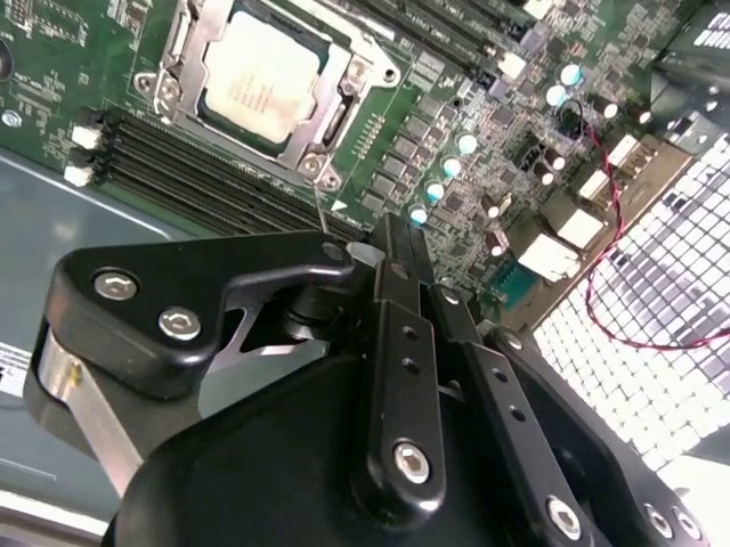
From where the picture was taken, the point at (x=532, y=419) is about 8.3 cm away.
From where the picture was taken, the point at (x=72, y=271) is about 7.1 cm away.
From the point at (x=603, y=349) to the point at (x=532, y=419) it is 11.1 cm.
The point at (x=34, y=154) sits 22.0 cm from the camera.
